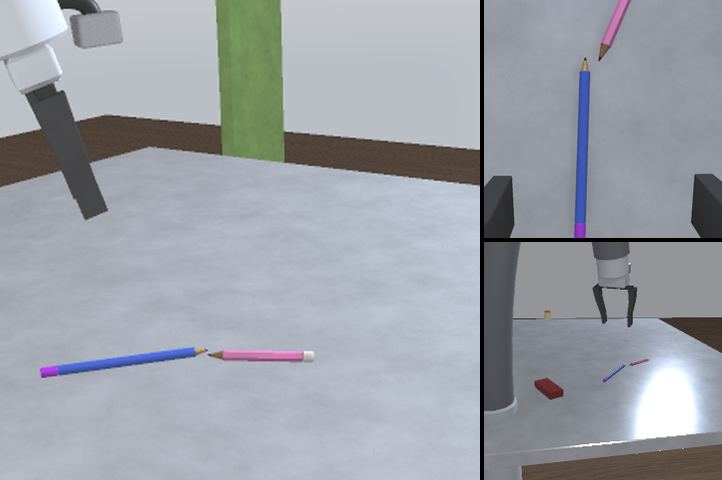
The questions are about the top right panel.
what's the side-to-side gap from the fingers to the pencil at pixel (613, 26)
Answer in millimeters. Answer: 19 millimeters to the right, more or less.
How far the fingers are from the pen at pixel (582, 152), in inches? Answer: roughly 5.3 inches
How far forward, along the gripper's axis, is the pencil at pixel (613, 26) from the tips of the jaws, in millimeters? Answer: 160 millimeters ahead.
